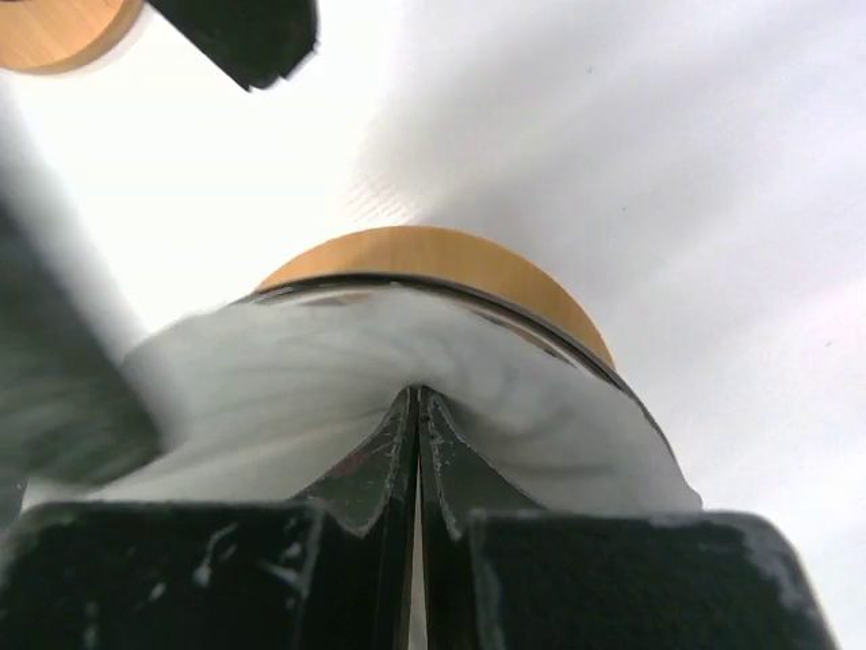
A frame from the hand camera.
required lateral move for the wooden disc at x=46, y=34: Left.
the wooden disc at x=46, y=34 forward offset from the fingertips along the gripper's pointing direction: 0.16 m.
